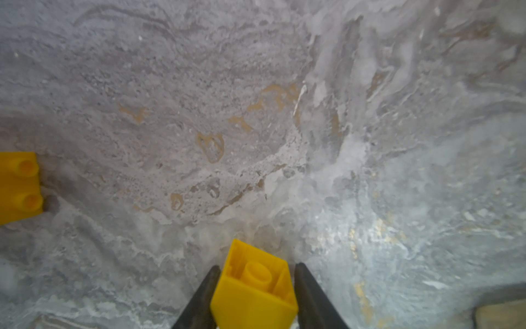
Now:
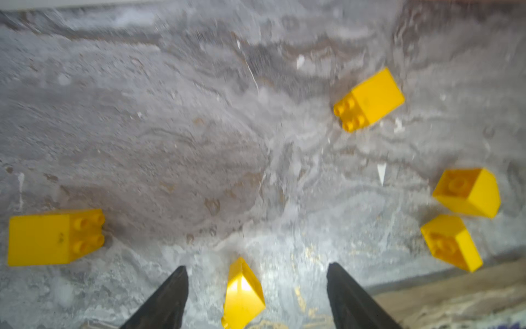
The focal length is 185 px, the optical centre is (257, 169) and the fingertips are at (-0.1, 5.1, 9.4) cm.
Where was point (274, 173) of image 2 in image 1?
[323, 82]
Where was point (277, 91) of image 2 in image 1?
out of view
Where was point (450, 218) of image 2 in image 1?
out of view
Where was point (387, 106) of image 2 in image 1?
out of view
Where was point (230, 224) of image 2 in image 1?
[243, 177]
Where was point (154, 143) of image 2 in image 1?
[104, 34]
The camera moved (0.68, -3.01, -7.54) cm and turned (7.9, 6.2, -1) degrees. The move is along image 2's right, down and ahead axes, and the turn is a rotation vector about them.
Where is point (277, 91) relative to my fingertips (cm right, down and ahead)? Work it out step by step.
Match in image 1: out of view, so can't triangulate
Depth: about 18.0 cm
Right of the camera: about 1.9 cm
Down from the camera: about -7.2 cm
Offset = (right, down, depth) - fingertips = (1.9, -7.2, 18.0) - (-0.1, 5.1, 9.4) = (2.0, -12.3, 8.6) cm
Would closing now pinch that exact spot? no
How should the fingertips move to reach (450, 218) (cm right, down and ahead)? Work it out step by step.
Match in image 1: out of view, so can't triangulate
Depth: about 17.6 cm
Right of the camera: about 18.4 cm
Down from the camera: about 4.3 cm
Offset = (right, down, depth) - fingertips = (18.4, 4.3, 17.6) - (-0.1, 5.1, 9.4) = (18.5, -0.8, 8.2) cm
Would closing now pinch that exact spot? no
